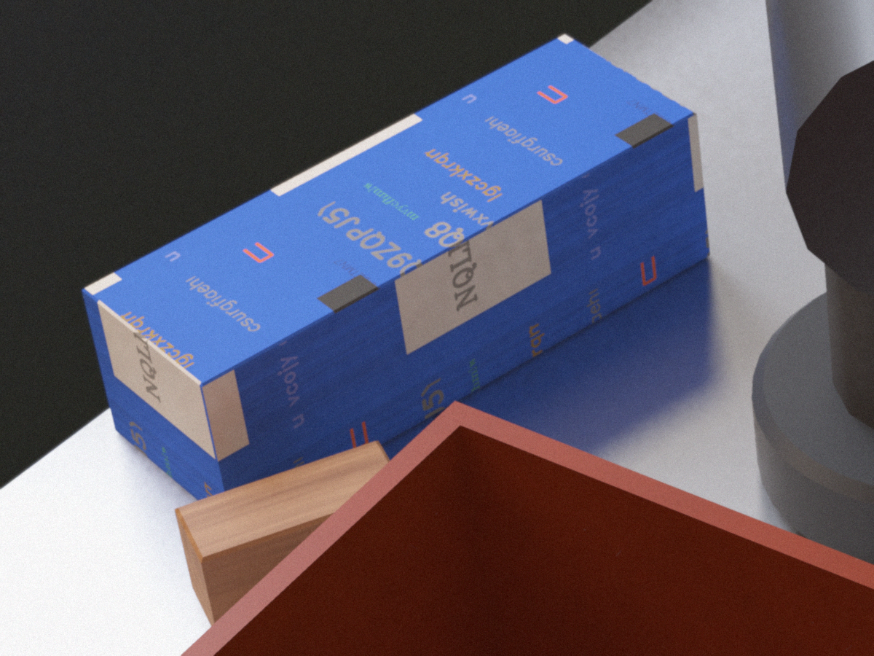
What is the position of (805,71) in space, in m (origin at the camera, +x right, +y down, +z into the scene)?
(0.106, -0.074, 0.981)

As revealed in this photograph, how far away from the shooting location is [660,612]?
0.950 m

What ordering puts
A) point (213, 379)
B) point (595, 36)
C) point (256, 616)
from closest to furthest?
point (256, 616), point (213, 379), point (595, 36)

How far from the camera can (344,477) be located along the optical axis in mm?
1081

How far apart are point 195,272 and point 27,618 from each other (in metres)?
0.128

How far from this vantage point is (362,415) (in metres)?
1.136

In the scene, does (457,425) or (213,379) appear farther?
(213,379)

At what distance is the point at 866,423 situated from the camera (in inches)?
42.18

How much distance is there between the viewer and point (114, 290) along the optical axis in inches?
44.53

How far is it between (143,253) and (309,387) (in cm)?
35.5

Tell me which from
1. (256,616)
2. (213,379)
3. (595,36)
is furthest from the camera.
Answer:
(595,36)

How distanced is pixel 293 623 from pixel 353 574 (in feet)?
0.084

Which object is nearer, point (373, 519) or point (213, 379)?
point (373, 519)

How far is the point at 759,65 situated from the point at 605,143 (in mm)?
157

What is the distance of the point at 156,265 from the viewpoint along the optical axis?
1.139m

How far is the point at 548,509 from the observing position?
3.137 ft

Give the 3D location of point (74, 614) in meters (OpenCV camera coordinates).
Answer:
(-0.117, 0.093, 1.101)

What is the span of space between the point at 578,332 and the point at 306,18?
34.7 cm

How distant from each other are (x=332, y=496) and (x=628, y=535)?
16.0 cm

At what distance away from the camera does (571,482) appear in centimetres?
94.2

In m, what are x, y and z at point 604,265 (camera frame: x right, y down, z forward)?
(0.058, -0.022, 1.176)

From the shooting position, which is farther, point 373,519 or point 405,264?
point 405,264

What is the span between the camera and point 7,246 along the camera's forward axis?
1.392 meters
